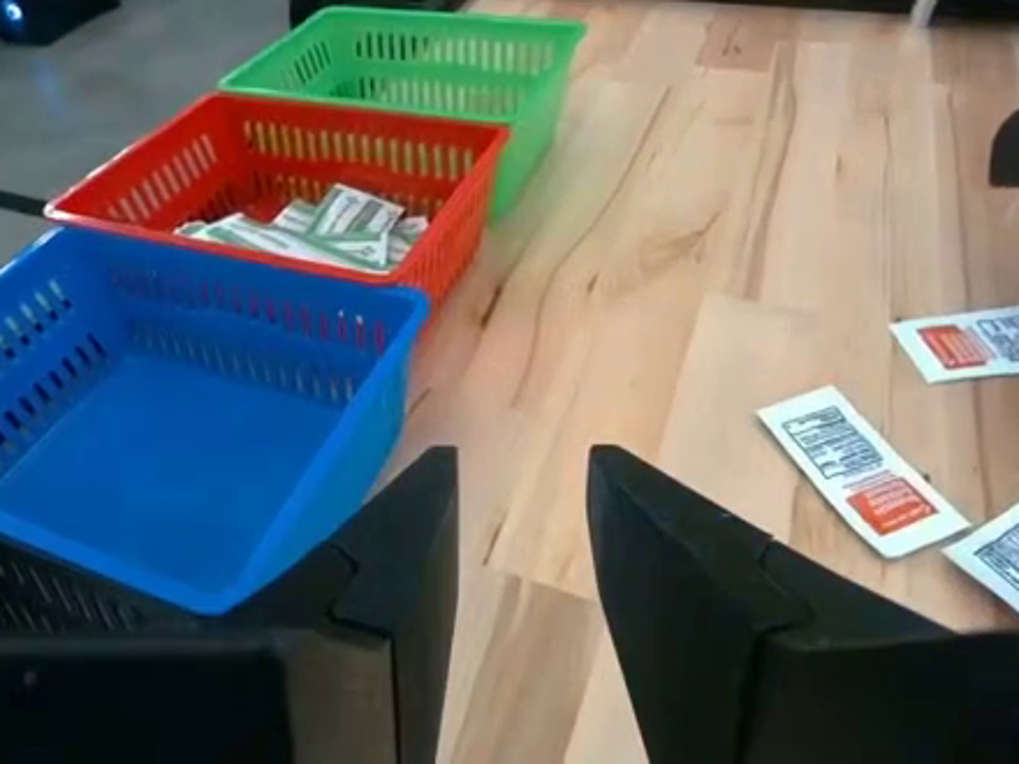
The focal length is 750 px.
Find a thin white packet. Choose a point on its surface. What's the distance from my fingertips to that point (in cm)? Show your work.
Where the fingertips would meet: at (528, 485), depth ≈ 11.0 cm
Thin white packet: at (874, 487), depth ≈ 23.3 cm
Ahead = object depth − fingertip depth = 23.3 − 11.0 = 12.3 cm
Right of the fingertips ≈ 12.0 cm
Down from the fingertips ≈ 2.2 cm
Straight-line distance = √(ahead² + right² + down²) = √(12.3² + 12.0² + 2.2²) = 17.3 cm
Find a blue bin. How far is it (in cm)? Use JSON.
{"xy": [137, 413], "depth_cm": 27.8}
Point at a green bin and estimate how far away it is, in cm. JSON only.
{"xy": [471, 68], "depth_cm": 40.8}
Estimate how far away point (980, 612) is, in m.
0.202
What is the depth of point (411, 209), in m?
0.343
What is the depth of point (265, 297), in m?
0.255
